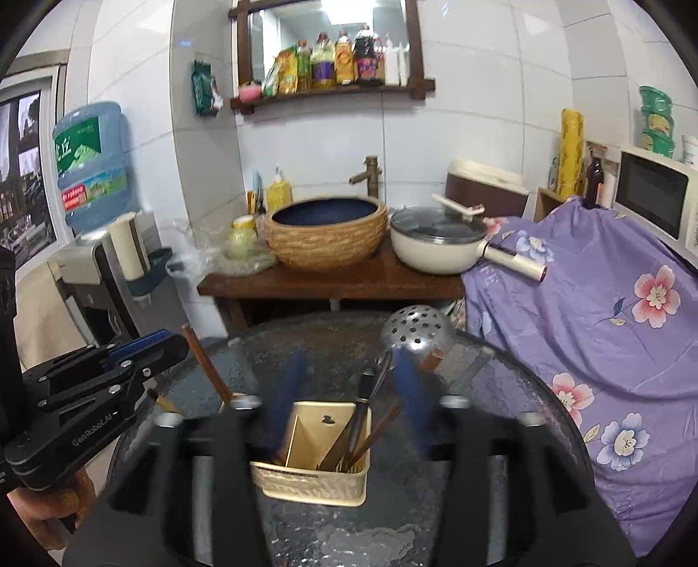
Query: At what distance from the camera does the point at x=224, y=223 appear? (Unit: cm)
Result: Roughly 92.4cm.
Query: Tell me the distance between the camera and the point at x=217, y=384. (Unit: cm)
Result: 21.9cm or so.
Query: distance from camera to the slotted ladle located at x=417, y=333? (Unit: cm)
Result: Roughly 21.2cm from the viewpoint.
